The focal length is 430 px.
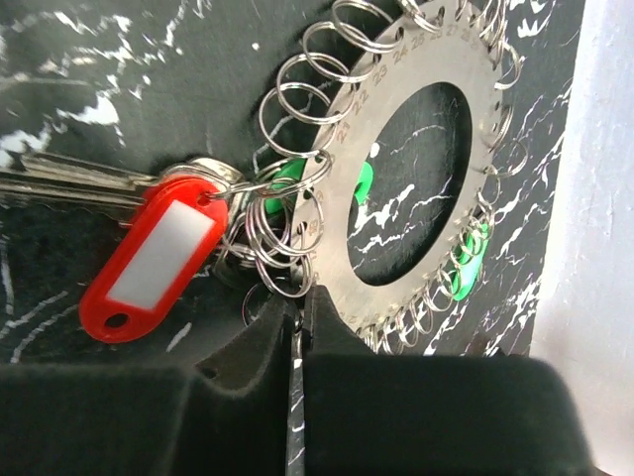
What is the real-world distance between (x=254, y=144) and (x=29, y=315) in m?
0.070

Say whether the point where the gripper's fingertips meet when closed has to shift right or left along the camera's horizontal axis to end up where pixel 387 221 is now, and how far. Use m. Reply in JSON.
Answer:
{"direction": "right", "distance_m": 0.036}

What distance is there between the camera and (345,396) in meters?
0.033

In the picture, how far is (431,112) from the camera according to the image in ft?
0.590

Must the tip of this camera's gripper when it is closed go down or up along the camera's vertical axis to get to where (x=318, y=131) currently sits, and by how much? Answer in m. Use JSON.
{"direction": "up", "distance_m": 0.053}

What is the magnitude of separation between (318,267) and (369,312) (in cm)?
5.1

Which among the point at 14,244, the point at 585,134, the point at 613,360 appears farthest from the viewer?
the point at 613,360

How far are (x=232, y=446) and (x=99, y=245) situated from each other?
0.069 meters

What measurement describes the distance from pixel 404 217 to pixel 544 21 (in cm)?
13.4

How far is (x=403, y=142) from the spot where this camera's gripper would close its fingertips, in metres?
0.074

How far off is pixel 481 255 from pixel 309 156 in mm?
171

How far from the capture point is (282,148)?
0.130 m

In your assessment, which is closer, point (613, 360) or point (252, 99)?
point (252, 99)

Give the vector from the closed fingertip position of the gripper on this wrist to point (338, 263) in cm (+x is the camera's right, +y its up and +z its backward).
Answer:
(1.4, 0.9, -1.7)

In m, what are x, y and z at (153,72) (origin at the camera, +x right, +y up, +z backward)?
(-0.037, 0.038, -0.099)

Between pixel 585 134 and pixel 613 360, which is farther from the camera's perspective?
pixel 613 360

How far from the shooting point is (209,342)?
0.138 m

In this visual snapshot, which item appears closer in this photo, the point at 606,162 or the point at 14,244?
the point at 14,244

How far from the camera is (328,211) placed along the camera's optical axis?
5.96 inches

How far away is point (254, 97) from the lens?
0.391 feet

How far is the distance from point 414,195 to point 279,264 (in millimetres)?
80

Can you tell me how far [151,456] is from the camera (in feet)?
0.101

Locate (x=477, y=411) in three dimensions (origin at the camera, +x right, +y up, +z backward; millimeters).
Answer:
(12, -13, -32)

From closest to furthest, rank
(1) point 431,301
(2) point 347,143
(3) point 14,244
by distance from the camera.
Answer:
(3) point 14,244, (2) point 347,143, (1) point 431,301

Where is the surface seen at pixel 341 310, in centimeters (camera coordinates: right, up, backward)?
(1.0, -3.0, -17.9)

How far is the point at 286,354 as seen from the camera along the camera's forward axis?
0.318ft

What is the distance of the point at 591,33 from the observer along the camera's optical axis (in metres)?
0.265
